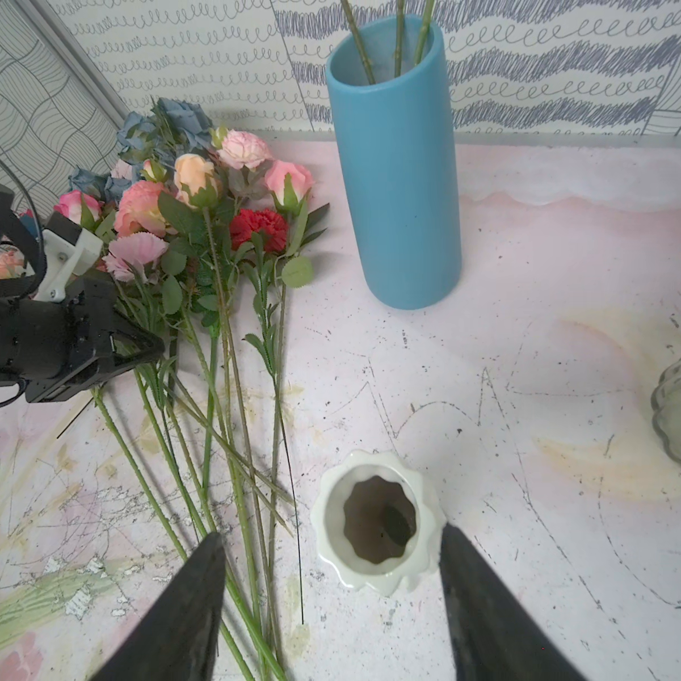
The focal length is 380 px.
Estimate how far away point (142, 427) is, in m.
0.426
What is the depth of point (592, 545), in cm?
27.2
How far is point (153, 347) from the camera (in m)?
0.373
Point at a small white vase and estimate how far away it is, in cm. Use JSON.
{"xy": [338, 523], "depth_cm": 16.9}
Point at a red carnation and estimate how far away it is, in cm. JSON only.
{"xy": [266, 221], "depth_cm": 42.0}
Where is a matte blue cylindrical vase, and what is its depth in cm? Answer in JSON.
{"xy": [391, 119], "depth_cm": 22.7}
